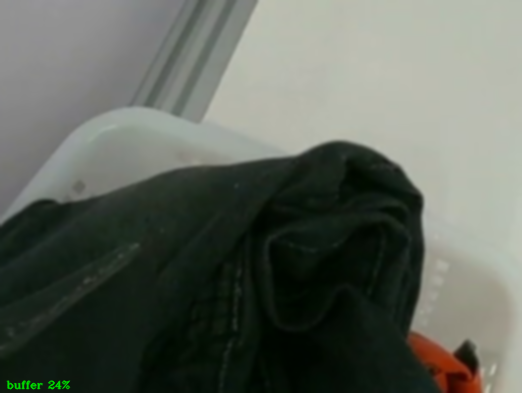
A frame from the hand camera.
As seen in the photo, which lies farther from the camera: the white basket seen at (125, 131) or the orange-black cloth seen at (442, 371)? The white basket.
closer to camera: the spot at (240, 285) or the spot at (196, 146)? The spot at (240, 285).
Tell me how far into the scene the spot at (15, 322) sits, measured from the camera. Roughly 10.4 cm.
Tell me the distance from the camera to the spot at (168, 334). Roughly 23.3 cm.
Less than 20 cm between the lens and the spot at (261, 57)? No.
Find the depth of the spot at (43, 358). Roughly 10.2 cm.
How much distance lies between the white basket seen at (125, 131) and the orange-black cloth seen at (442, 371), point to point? Roughly 21.5 cm.
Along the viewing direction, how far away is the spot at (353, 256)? Roughly 24.4 cm.
